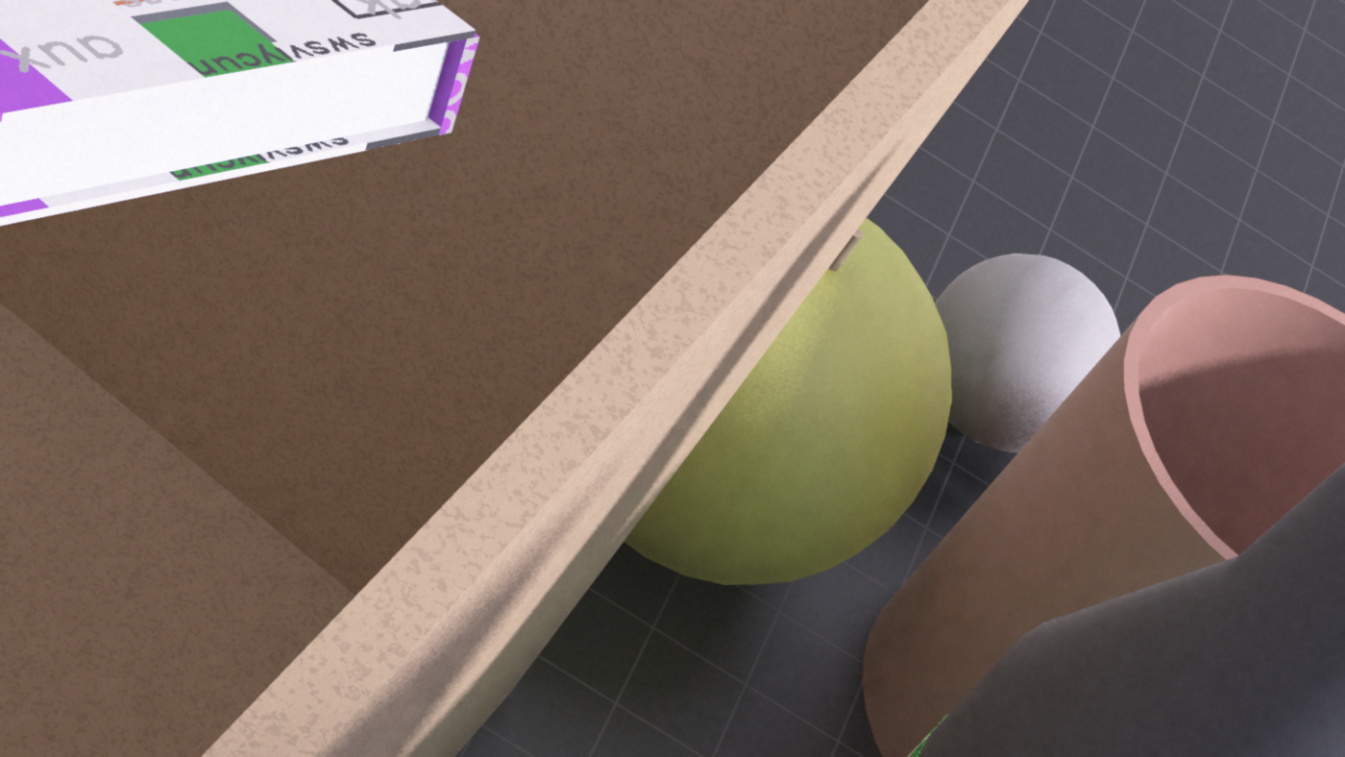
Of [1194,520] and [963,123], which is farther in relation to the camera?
[963,123]

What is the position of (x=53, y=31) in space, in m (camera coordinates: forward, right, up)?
(0.339, -0.065, 0.037)

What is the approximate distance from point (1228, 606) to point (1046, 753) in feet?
0.114

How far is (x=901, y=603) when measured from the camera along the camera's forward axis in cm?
64.1

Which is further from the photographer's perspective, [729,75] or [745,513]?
[745,513]

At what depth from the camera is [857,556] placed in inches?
26.18

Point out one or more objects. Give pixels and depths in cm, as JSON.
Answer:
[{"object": "ball", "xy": [1019, 344], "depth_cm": 67.1}]

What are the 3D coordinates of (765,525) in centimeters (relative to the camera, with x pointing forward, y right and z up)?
(59.9, 1.7, -2.7)

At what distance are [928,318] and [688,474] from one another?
0.058 m

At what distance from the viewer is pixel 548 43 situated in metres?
0.506

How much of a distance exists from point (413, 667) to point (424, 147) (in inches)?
8.03

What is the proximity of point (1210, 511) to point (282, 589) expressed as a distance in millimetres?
191

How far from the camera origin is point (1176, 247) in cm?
77.2

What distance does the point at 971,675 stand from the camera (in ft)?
2.003

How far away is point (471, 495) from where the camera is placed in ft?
1.098

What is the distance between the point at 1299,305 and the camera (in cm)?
61.1

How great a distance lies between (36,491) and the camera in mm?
582

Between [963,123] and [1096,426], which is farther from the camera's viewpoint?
[963,123]
